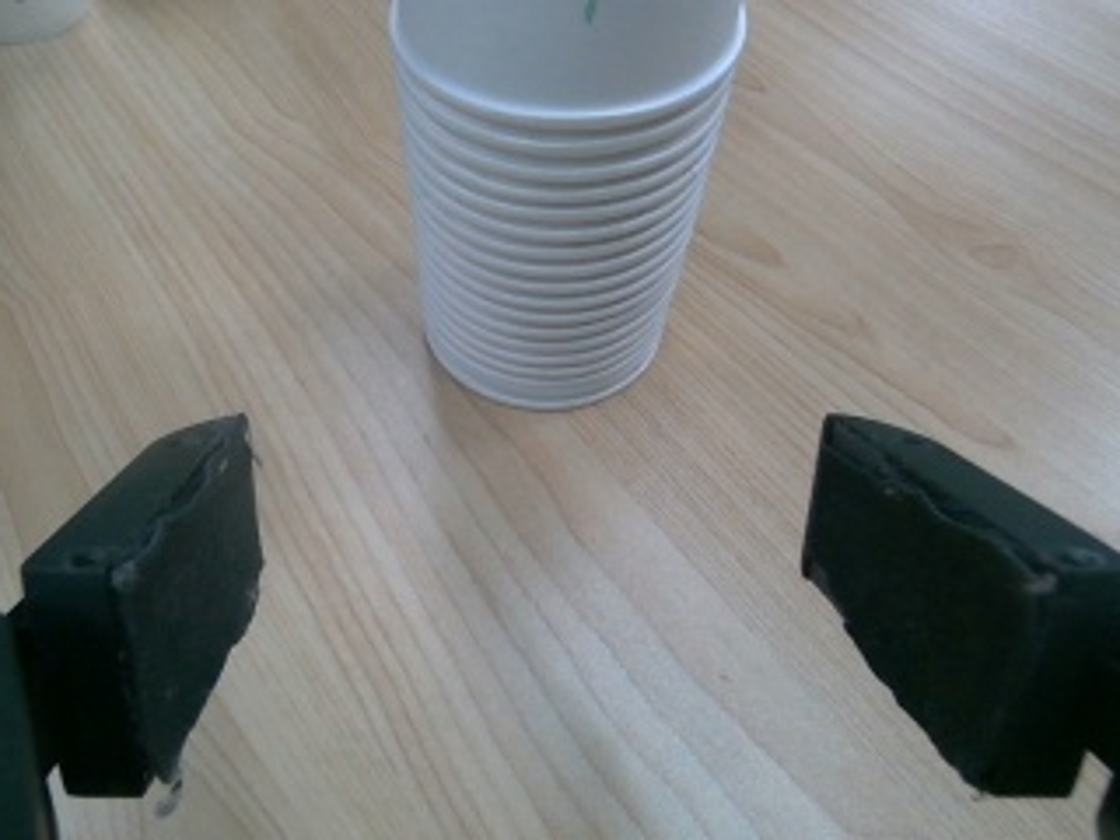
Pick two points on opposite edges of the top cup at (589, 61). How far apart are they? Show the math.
Physical size: about 6.1 cm
Edge pixels: (404, 61), (729, 61)
Apparent size = 729 - 404 = 325 px
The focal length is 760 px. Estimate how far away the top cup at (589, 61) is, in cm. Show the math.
Distance = focal length * physical size / apparent size = 760 * 6.1 / 325 = 14.3 cm
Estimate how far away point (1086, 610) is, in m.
0.062
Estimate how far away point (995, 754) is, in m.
0.067
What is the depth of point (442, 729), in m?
0.170
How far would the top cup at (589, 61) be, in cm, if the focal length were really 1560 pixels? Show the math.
Distance = focal length * physical size / apparent size = 1560 * 6.1 / 325 = 29.3 cm
